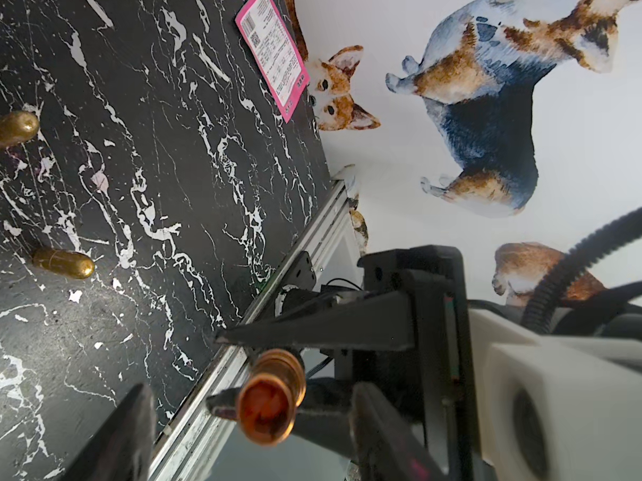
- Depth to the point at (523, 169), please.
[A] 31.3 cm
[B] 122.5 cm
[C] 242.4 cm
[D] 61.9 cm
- [D]
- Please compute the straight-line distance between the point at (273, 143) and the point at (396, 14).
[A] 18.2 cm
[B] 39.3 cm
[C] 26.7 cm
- [C]
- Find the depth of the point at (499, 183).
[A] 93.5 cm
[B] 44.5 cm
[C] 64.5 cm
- [C]
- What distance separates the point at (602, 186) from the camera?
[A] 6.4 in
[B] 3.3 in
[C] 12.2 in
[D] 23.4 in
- [D]
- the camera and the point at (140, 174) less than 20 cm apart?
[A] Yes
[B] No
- [B]
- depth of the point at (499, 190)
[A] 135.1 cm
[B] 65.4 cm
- [B]
